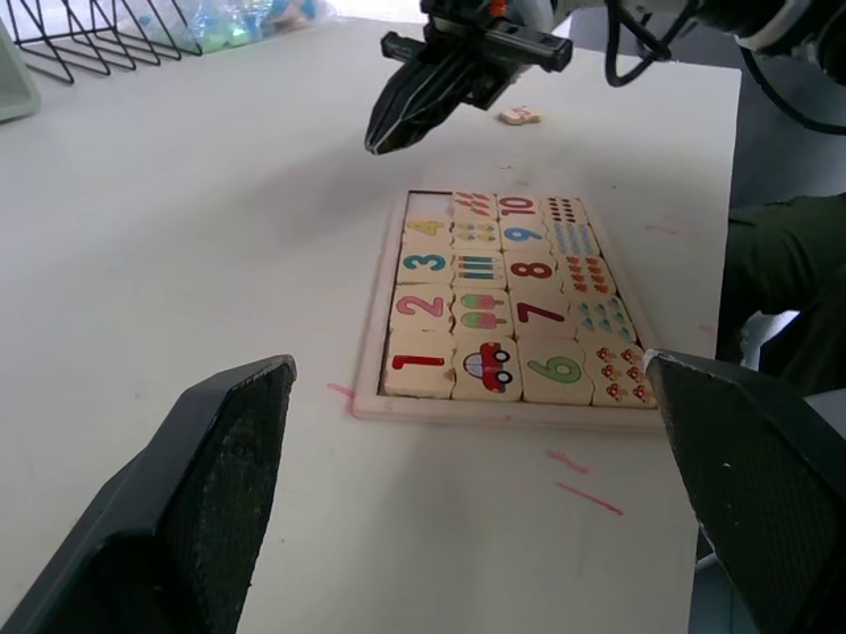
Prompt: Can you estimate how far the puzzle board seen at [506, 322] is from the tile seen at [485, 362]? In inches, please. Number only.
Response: 1.2

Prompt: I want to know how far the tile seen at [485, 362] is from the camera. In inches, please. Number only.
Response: 8.4

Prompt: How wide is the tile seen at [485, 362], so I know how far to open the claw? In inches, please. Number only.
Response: 1.0

